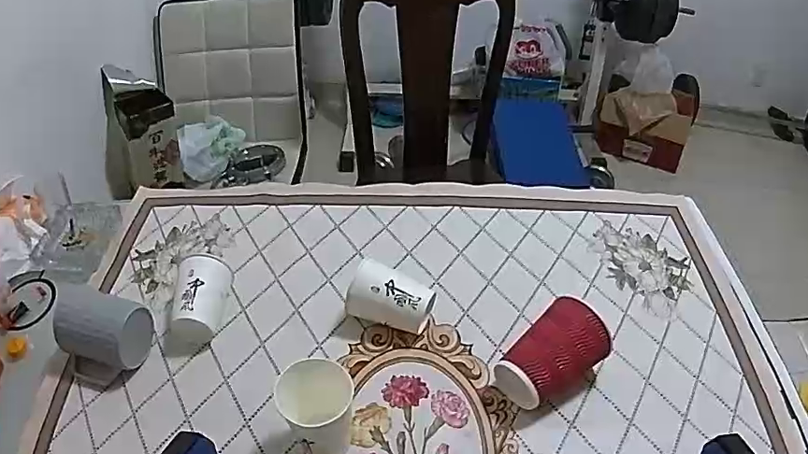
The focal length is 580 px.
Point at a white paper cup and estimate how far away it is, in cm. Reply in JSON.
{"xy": [312, 390], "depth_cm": 52.2}
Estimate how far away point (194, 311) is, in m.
0.609
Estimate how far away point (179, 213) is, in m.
0.813
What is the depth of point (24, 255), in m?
0.692
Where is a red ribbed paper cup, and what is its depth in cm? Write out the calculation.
Pixel: (567, 340)
Edges: (509, 400), (595, 314)
Size in the image = √((595 - 509)² + (400 - 314)²) = 122 px
Actual size ≈ 12.9 cm
Depth = focal length · actual size / size in the image = 580 · 12.9 / 122 = 61.3 cm
